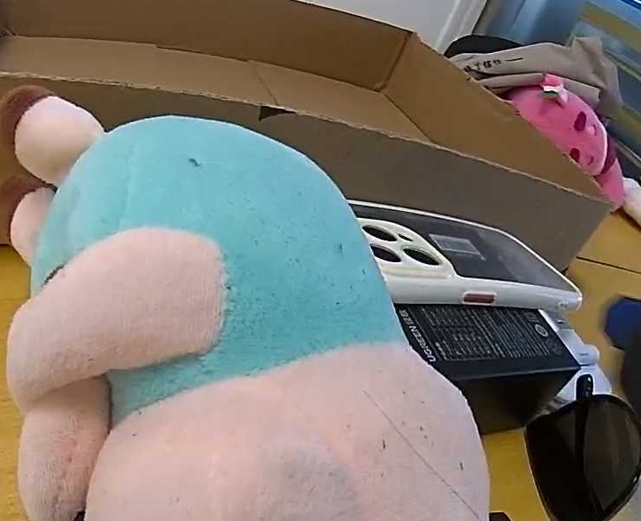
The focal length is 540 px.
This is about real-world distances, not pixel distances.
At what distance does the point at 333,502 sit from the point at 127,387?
4.2 centimetres

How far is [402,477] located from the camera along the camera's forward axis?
84mm

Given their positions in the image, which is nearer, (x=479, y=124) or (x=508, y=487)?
(x=508, y=487)

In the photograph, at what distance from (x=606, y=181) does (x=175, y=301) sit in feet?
2.337

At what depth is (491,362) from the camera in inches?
7.79

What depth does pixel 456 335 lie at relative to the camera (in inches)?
7.95

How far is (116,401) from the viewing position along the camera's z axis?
0.090m

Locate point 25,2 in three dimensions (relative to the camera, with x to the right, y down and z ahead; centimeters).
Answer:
(-26.2, -25.8, 40.3)

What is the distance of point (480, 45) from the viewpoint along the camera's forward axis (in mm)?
947

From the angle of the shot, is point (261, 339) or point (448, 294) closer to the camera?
point (261, 339)

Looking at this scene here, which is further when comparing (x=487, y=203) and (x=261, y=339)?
(x=487, y=203)

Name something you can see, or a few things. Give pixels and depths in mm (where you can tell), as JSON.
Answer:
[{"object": "cardboard box", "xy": [241, 89]}, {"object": "plush pig", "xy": [246, 435], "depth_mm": 79}]

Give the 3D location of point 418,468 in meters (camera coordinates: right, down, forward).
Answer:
(0.017, 0.035, 0.087)

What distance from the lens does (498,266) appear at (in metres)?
0.249

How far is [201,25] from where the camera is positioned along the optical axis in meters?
0.488

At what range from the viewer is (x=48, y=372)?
8.6cm

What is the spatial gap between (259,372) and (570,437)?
19.8cm

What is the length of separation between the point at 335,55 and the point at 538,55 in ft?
1.205
